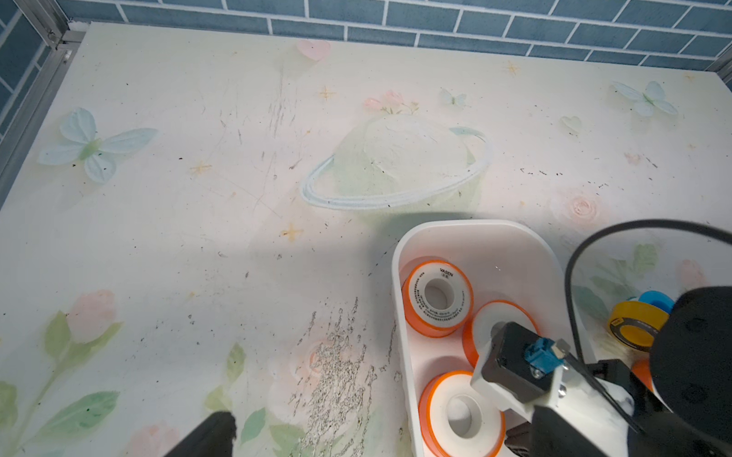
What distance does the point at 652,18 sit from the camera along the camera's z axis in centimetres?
54.4

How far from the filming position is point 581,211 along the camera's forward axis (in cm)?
41.0

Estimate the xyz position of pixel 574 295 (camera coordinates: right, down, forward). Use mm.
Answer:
(249, 75, 350)

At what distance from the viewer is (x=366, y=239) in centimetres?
35.8

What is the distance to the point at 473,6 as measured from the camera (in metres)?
0.514

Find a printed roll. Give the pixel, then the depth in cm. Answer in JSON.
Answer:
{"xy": [438, 296], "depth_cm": 32.1}

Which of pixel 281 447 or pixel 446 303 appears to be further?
pixel 446 303

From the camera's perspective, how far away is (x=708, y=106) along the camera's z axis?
56.0cm

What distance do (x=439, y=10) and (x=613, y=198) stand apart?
39.0cm

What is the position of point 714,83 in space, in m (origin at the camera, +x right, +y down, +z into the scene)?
(0.710, -0.277, 0.600)

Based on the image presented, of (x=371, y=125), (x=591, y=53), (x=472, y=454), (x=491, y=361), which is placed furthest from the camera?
(x=591, y=53)

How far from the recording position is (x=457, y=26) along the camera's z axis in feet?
1.762

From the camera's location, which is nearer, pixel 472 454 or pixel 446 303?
pixel 472 454

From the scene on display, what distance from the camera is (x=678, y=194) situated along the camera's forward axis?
1.457 feet

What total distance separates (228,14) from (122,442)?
0.545 m

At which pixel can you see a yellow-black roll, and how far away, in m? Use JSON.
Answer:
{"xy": [635, 324], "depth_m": 0.302}

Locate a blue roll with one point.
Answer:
(657, 299)

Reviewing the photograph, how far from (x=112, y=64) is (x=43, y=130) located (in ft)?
0.414

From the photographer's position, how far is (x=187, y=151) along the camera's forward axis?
0.395 metres

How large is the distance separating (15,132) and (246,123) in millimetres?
268
